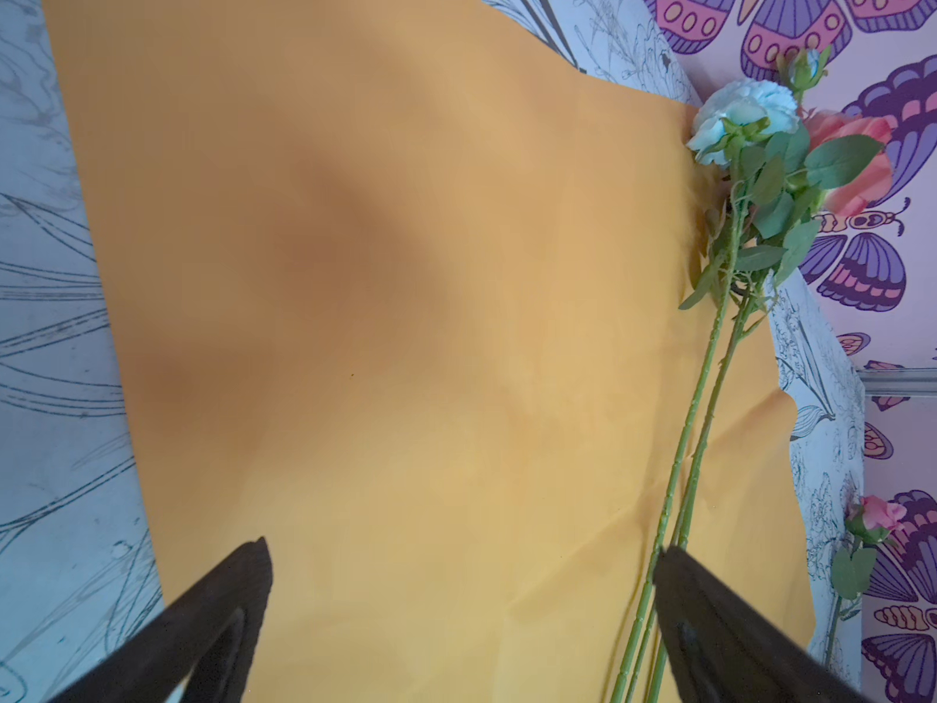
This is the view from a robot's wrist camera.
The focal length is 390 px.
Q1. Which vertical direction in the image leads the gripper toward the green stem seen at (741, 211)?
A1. up

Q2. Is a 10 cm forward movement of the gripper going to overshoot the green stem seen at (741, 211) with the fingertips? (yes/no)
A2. no

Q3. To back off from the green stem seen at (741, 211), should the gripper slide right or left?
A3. left

